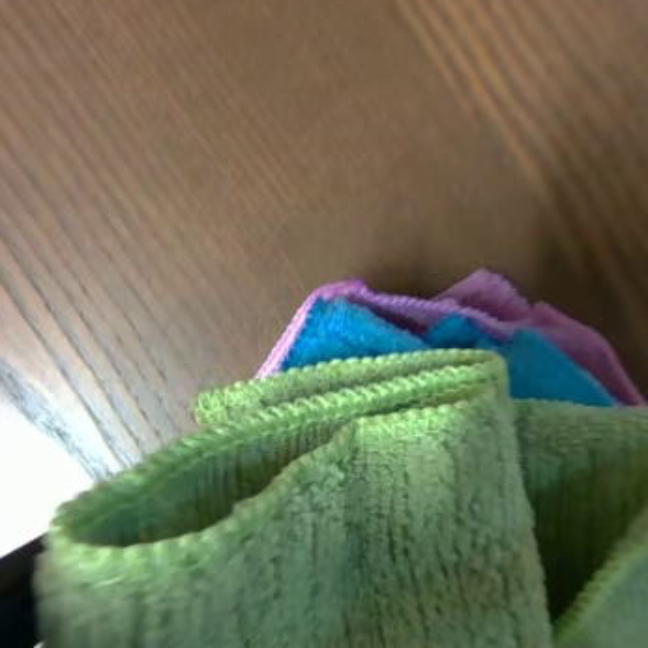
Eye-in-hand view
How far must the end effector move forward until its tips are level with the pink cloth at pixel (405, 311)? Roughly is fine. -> 8 centimetres.
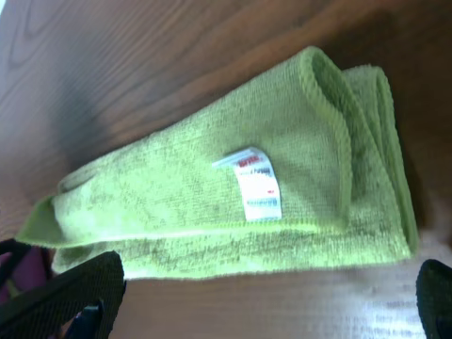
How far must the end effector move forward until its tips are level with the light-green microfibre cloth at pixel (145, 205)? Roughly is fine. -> 8 centimetres.
